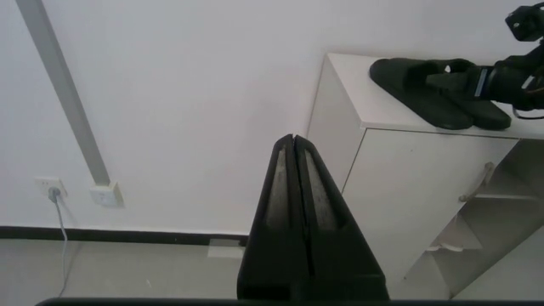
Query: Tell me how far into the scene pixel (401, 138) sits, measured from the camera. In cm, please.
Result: 39.9 cm
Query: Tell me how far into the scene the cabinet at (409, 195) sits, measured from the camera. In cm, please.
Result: 48.7 cm
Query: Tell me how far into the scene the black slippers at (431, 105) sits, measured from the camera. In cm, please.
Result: 41.1 cm
